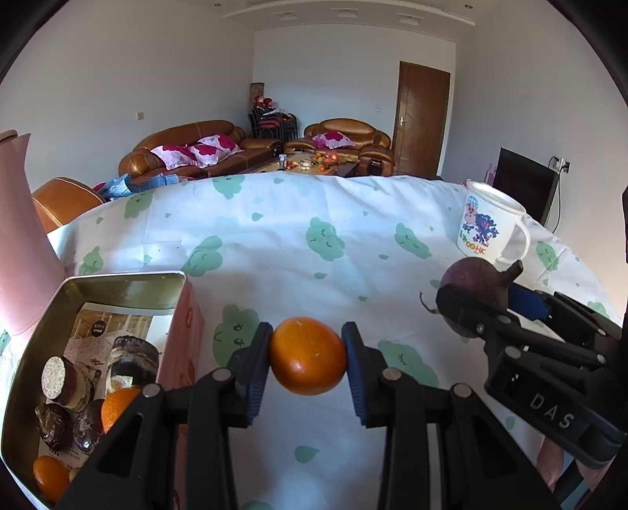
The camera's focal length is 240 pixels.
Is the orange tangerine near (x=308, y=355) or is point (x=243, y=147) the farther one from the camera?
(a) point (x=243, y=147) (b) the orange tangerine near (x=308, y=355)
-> (a) point (x=243, y=147)
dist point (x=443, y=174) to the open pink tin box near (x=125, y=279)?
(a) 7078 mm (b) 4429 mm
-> (b) 4429 mm
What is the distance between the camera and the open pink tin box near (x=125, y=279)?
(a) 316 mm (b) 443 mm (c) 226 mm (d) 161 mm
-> (d) 161 mm
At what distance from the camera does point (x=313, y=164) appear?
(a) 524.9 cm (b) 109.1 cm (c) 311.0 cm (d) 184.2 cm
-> (d) 184.2 cm
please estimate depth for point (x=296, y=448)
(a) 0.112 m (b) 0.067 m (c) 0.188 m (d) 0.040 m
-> (a) 0.112 m
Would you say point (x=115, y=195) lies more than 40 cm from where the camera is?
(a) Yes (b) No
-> (a) Yes
